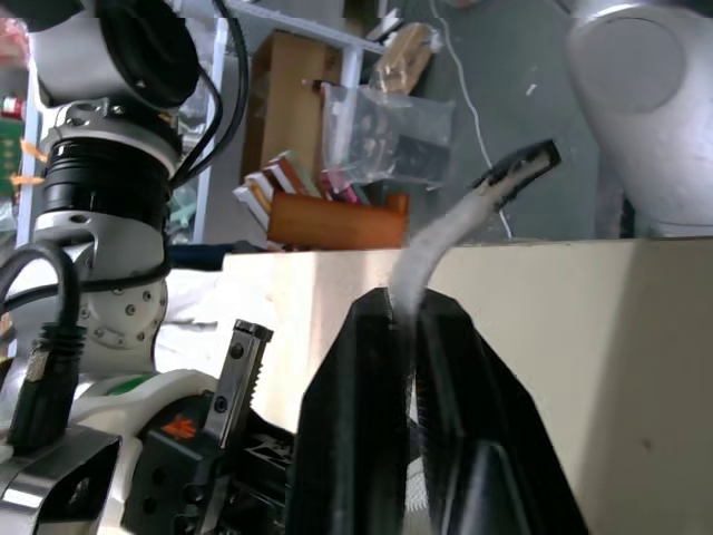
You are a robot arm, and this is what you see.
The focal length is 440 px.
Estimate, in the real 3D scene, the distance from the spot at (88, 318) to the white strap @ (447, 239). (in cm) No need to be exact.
My estimate is 17 centimeters.

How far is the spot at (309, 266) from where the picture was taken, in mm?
About 349 millimeters.

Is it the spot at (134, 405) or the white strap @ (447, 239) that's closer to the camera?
The white strap @ (447, 239) is the nearer one.

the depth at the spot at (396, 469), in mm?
The depth is 62 millimeters.

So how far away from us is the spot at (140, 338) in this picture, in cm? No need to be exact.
Looks like 21 centimeters.

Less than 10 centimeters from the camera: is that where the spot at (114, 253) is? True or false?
false

